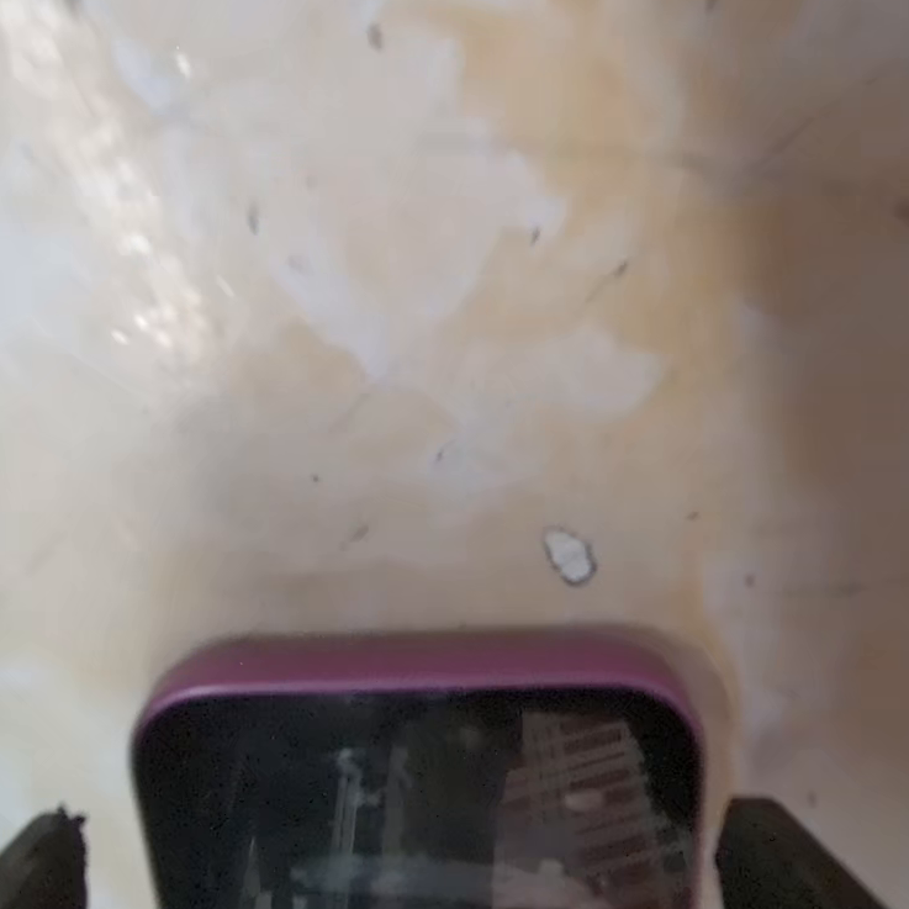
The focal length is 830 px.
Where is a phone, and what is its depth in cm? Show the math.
Pixel: (422, 902)
Edges: (158, 897), (696, 897)
Apparent size = 696 - 158 = 538 px
Actual size ≈ 7.0 cm
Distance = focal length · actual size / apparent size = 830 · 7.0 / 538 = 10.8 cm
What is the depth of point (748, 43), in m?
0.087
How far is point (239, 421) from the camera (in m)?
0.102
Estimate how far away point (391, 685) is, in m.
0.099
